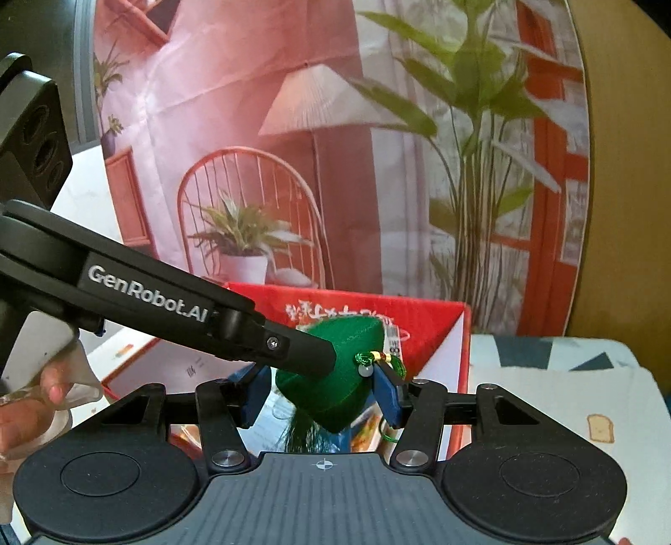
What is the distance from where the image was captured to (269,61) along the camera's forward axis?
496 millimetres

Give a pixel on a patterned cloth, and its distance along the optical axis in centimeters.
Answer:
(566, 377), 33.8 centimeters

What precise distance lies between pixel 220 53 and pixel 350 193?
0.44m

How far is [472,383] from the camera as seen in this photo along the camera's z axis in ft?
1.23

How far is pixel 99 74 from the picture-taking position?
0.65 meters

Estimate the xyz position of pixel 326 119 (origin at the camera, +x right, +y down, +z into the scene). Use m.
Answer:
(0.007, -0.326, 0.523)

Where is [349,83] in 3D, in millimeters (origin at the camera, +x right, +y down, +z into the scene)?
(49, -378, 473)

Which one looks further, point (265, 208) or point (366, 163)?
point (265, 208)

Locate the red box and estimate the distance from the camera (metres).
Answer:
(432,327), 0.327 metres

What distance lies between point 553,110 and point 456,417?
555mm

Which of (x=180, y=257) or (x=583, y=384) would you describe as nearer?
(x=583, y=384)

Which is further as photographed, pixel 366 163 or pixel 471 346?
pixel 366 163

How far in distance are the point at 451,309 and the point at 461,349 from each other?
6.9 cm

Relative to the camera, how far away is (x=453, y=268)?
22.26 inches

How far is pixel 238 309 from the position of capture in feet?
0.33

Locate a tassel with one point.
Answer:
(302, 432)

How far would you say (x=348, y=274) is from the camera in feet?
2.19

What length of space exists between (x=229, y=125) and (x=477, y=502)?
729mm

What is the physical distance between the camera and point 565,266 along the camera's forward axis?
0.46m

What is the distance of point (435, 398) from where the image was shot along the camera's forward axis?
8.3cm
